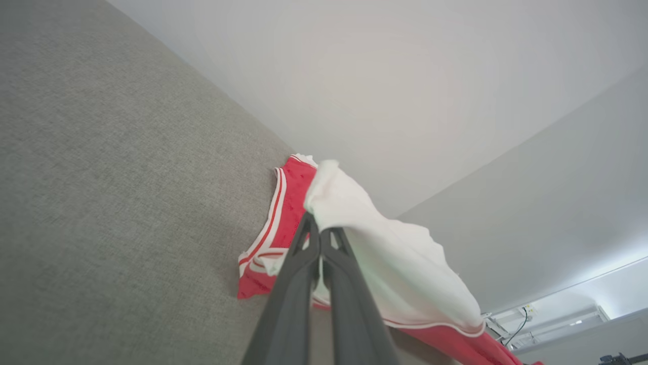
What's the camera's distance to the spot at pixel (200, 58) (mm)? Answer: Approx. 555mm.
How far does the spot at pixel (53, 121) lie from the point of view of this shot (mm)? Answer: Approx. 179mm.
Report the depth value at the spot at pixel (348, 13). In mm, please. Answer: Approx. 493mm.
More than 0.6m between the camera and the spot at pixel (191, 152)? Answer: No.
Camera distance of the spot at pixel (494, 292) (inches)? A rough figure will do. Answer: Approx. 42in.
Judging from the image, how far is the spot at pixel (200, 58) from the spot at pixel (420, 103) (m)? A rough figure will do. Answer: Approx. 0.53m.
